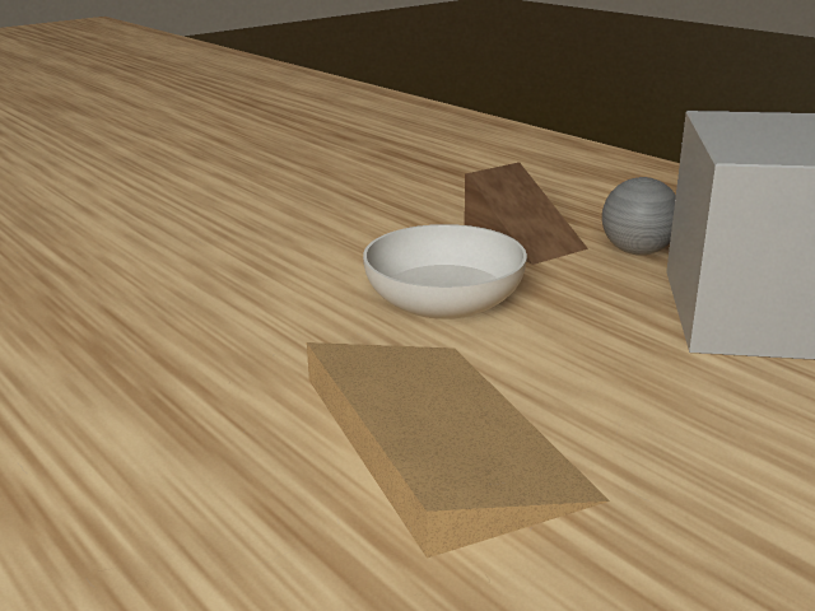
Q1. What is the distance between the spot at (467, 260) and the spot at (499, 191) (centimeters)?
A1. 6

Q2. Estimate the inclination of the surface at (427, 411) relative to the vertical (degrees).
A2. 75

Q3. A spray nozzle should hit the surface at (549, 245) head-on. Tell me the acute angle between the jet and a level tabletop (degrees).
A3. 61

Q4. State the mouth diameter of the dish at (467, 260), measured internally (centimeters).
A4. 8

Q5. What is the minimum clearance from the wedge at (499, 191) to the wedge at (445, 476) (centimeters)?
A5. 10

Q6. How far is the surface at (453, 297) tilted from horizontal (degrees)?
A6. 80

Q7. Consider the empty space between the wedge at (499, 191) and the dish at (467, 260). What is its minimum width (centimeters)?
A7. 3

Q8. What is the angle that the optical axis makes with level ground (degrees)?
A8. 26

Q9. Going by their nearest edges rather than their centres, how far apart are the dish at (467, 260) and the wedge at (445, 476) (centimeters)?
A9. 2

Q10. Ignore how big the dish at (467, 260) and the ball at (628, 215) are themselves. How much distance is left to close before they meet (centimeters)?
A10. 6

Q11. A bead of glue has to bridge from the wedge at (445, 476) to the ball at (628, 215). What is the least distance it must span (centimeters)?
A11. 13

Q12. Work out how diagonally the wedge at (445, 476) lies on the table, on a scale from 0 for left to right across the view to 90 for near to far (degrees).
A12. 67

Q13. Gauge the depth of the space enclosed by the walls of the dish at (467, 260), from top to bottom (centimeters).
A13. 2

